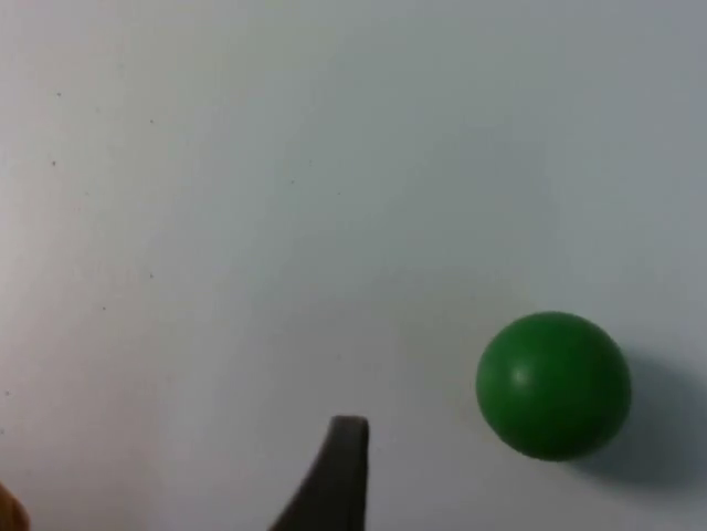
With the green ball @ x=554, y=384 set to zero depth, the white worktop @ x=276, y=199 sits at 6.8 cm.
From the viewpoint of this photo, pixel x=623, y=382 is 18.5 cm away.
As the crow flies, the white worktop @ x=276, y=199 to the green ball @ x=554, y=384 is 12.1 cm.
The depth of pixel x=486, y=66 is 25.4 cm.
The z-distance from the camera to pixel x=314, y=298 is 23.7 cm.
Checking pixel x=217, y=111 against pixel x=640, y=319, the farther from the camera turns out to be pixel x=217, y=111.
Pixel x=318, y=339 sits 23.3 cm from the camera.
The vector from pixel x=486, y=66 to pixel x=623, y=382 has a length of 13.0 cm.
